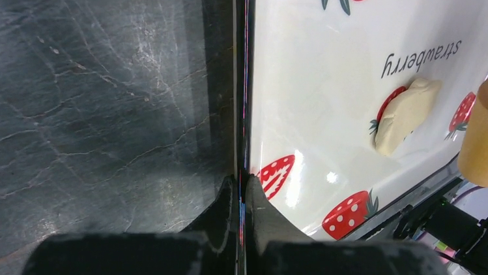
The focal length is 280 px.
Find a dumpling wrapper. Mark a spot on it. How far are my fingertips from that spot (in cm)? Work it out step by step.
Where the fingertips would meet: at (242, 182), depth ≈ 14.9 cm
Dumpling wrapper: at (407, 110), depth ≈ 22.9 cm
Ahead = object depth - fingertip depth = 22.9 - 14.9 = 8.0 cm
Right of the fingertips ≈ 13.3 cm
Down from the fingertips ≈ -4.8 cm
Distance = √(ahead² + right² + down²) = √(8.0² + 13.3² + (-4.8)²) = 16.2 cm
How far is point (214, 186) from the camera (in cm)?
15.4
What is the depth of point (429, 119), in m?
0.285
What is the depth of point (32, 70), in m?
0.084
